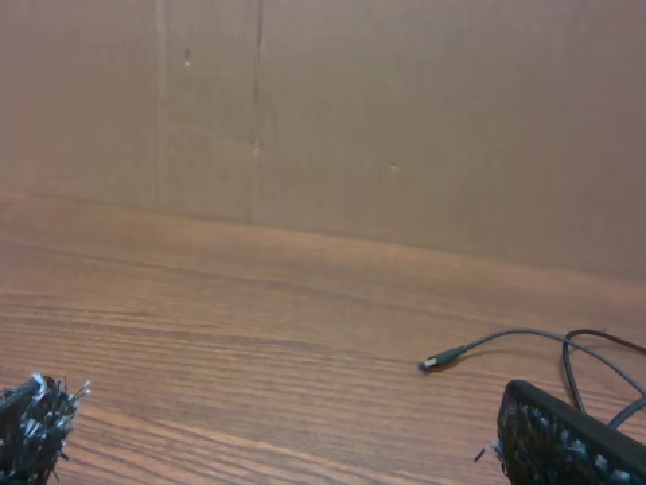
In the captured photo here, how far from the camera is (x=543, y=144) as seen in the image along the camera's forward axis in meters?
0.57

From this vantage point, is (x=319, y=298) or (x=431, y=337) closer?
(x=431, y=337)

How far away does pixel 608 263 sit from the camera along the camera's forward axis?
2.025 ft

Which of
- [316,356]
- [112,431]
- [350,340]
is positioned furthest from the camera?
[350,340]

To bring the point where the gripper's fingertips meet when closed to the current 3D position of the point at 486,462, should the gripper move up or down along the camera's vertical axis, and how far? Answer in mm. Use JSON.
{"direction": "down", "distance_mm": 119}

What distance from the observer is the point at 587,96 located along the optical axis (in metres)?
0.54

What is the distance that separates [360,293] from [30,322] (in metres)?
0.34

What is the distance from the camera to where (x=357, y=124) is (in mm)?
583

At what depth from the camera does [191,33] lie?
1.836 ft

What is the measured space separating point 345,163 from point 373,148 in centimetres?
4.3

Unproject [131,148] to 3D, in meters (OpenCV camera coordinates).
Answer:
(-0.286, -0.140, 0.629)

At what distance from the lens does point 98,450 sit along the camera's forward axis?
280 millimetres

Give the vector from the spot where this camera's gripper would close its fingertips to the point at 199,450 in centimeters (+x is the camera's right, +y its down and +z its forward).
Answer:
(-7.6, 10.7, 19.7)

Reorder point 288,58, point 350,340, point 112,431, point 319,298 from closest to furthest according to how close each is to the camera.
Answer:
point 112,431
point 350,340
point 319,298
point 288,58

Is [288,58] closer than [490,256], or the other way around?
[288,58]

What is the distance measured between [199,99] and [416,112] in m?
0.29

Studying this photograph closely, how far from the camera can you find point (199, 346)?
1.265 ft

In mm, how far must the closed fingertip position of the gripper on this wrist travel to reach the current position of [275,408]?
258

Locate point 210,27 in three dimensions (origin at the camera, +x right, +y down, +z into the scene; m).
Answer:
(-0.147, -0.280, 0.556)

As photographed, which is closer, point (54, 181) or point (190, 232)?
point (190, 232)

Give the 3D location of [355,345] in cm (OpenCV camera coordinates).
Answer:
(3.0, 9.6, 41.4)

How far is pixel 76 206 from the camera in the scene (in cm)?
64.0

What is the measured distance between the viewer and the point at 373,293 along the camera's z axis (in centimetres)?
50.5

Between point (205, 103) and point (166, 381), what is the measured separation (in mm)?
397

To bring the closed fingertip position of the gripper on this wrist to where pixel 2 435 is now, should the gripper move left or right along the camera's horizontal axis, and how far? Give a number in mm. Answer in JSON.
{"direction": "left", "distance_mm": 46}

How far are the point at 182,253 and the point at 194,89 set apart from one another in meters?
0.23

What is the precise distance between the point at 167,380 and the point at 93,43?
49.1cm
